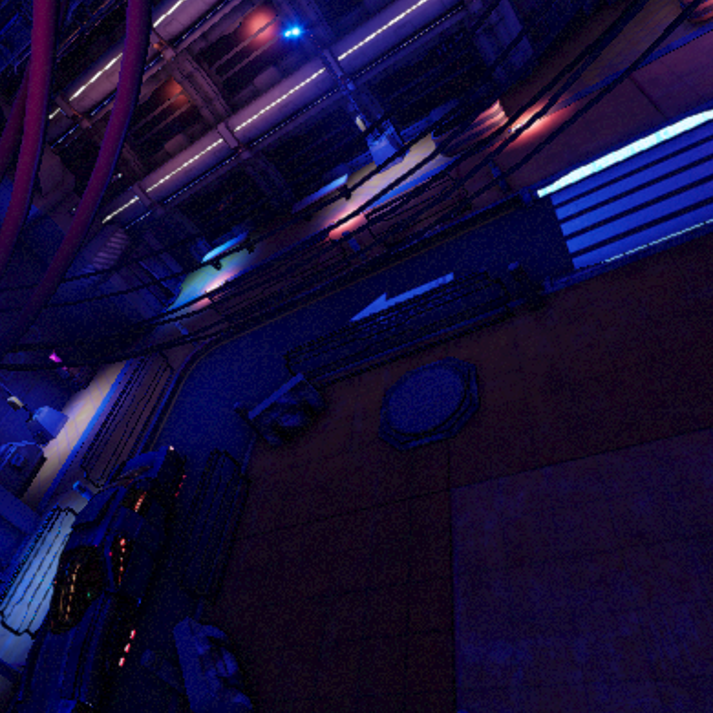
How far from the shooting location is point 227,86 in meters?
21.5

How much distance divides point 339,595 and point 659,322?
21.4ft

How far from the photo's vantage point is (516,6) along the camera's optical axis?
1926cm

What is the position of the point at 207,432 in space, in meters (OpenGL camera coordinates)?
(-4.04, -1.94, -15.63)

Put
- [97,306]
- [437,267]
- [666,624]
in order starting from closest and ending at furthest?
[666,624] < [437,267] < [97,306]

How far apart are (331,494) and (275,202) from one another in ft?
52.8

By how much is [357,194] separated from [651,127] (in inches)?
397

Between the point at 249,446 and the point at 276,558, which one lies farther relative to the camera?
the point at 249,446

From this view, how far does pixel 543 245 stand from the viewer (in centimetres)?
1319

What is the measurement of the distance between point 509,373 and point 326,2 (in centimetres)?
1558

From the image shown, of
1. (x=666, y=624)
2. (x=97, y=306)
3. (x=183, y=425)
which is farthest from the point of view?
(x=97, y=306)

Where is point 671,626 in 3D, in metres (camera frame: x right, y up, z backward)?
(3.23, -2.74, -7.10)

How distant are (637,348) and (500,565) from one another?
13.1 ft

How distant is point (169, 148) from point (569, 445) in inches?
799

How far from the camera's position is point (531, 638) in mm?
7742

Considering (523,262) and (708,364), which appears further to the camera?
(523,262)

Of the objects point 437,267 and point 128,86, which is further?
point 437,267

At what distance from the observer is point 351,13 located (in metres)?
19.2

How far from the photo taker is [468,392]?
10.9m

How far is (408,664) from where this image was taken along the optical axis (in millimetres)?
8306

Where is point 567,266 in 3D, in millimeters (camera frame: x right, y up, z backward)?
(4169, 1917, -12297)

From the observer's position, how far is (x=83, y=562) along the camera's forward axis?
1137 centimetres

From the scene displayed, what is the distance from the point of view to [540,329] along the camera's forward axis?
1118 cm
